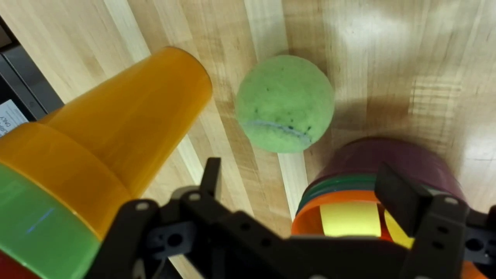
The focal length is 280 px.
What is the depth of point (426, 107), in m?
0.185
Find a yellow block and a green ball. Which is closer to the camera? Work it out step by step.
Yellow block: at (350, 218), depth ≈ 18.8 cm
Green ball: at (285, 98), depth ≈ 15.9 cm
Depths: 15.9 < 18.8
Closer to the camera: green ball
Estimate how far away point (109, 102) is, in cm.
17.7
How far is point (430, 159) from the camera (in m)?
0.193
